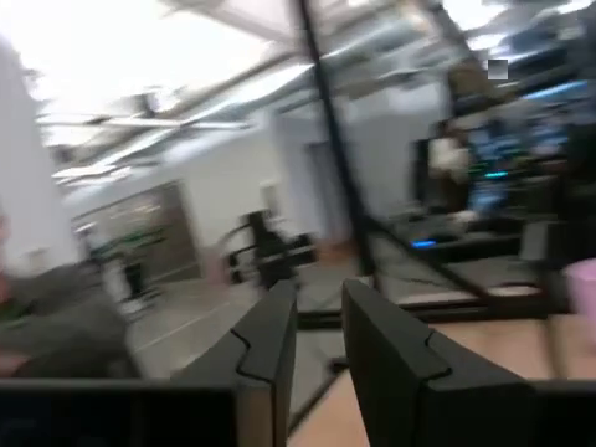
Let me know the depth of the surface at (107, 133). Give it in metres. Approximately 5.17 metres
Let me know the depth of the surface at (21, 180). Give it in metres. Approximately 2.41 metres
Let me know the depth of the surface at (65, 30). Give it in metres. Approximately 3.25 metres
Let me know the depth of the surface at (178, 248). Give it in metres. Approximately 5.46 metres
